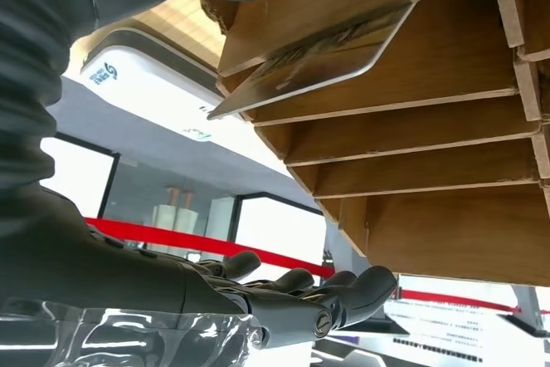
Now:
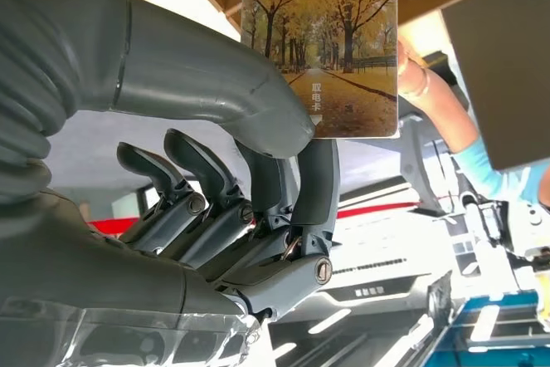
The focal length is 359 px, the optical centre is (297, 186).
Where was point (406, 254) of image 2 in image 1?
[484, 355]
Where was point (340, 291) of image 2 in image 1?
[397, 363]
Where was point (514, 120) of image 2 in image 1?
out of view
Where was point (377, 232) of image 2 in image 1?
[457, 316]
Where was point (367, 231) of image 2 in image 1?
[447, 311]
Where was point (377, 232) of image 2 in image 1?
[457, 317]
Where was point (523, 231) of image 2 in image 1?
out of view
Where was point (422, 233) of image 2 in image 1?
[511, 339]
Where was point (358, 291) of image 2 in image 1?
out of view
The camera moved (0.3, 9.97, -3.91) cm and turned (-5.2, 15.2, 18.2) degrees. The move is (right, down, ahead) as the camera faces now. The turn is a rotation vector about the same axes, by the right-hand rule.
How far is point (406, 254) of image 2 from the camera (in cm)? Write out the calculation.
In image 1: (484, 355)
Lens distortion: small
Without the rotation = (484, 355) rotated by (5.2, -15.2, -18.2) degrees = (405, 259)
Parallax in y = 259 - 254 = 5 px, too small to triangulate
Depth by eye ≈ 785.2 cm
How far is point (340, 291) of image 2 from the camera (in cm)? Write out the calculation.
In image 1: (397, 363)
Lens distortion: small
Without the rotation = (397, 363) rotated by (5.2, -15.2, -18.2) degrees = (340, 295)
Parallax in y = 295 - 291 = 4 px, too small to triangulate
Depth by eye ≈ 854.9 cm
